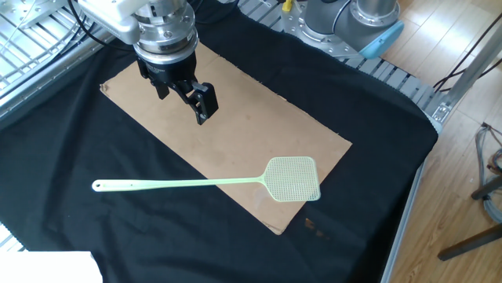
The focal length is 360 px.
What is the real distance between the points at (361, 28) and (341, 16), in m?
0.07
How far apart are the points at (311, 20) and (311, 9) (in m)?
0.03
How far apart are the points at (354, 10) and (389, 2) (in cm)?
8.8
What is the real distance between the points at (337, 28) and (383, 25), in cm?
12.7
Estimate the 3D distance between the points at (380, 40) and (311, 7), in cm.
21.3
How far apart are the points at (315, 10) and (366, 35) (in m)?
0.16
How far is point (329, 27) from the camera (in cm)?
94.5
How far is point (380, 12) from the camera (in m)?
0.80
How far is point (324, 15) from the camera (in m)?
0.93
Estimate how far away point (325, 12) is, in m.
0.92
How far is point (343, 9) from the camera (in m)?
0.89
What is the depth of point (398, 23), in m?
0.85
